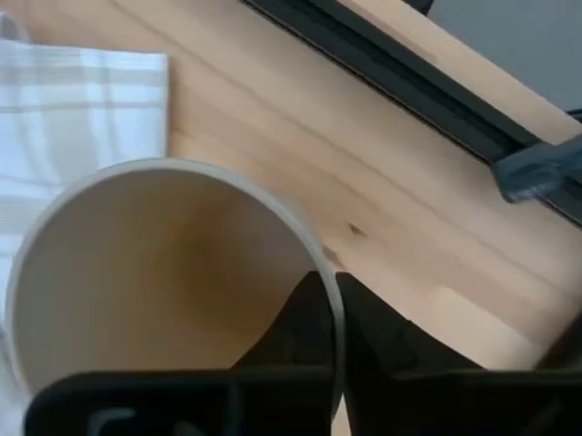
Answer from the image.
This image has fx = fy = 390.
So how far away from us is the spot at pixel (222,109) in this picture?
a: 20.6 centimeters b: 11.3 centimeters
a
Which is more close to camera, the spot at pixel (13,107) or the spot at pixel (488,287)?
a: the spot at pixel (13,107) b: the spot at pixel (488,287)
a
The spot at pixel (112,332) and the spot at pixel (169,67): which one is nearer to the camera?
a: the spot at pixel (169,67) b: the spot at pixel (112,332)
b
Please give distance of the spot at pixel (112,332) from the spot at pixel (169,67).
a: 8.7 centimeters b: 13.9 centimeters
b
From the camera, how far is the spot at pixel (559,225)?
a: 12.3 centimeters b: 20.7 centimeters
b
Estimate depth: the spot at pixel (250,24).
a: 19.7 centimeters b: 41.8 centimeters
a
